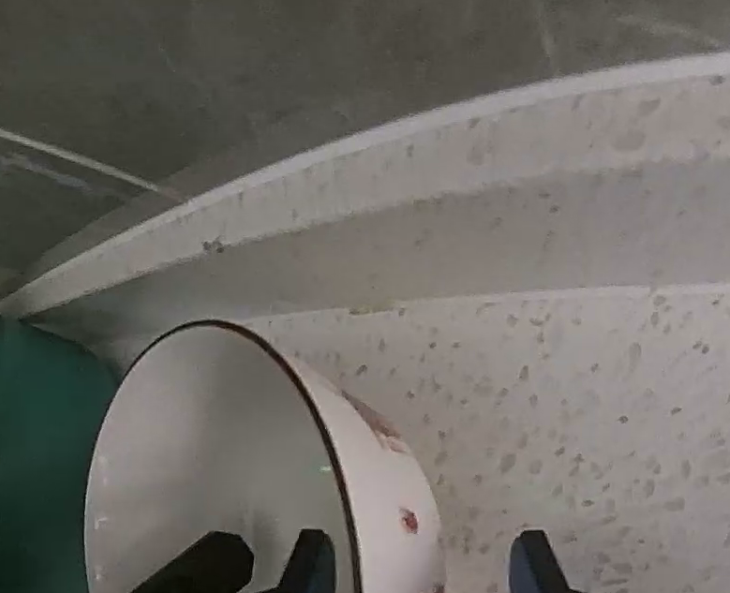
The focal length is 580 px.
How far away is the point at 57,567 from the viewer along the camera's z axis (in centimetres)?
21.1

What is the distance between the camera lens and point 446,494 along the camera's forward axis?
155 millimetres

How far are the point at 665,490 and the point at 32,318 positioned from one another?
0.30 meters

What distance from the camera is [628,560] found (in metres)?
0.12

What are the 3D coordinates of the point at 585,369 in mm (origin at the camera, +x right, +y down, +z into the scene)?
(56, 18, 139)

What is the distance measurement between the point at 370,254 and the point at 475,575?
0.301 feet

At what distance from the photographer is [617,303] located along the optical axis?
137mm

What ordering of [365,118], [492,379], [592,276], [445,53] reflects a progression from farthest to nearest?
[492,379]
[592,276]
[365,118]
[445,53]

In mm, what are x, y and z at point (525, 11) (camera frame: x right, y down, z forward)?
(21, -41, 72)

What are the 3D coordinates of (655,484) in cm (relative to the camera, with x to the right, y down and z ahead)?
(6.9, 4.3, 11.8)

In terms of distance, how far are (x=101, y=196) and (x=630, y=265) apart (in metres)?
0.14

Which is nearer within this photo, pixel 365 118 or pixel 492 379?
pixel 365 118

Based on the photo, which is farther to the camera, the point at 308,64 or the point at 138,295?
the point at 138,295

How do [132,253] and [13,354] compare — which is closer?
[132,253]

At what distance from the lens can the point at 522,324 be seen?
0.505 ft

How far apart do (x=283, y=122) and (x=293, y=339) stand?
11.1cm

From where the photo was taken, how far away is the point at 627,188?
0.311 feet

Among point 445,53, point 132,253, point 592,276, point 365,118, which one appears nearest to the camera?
point 445,53

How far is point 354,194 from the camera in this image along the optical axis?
0.405ft

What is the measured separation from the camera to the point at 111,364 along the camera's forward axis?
28.9 centimetres

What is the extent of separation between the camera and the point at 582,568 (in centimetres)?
12.4

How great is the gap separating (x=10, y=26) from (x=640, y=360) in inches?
6.06

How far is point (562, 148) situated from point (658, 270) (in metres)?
0.05
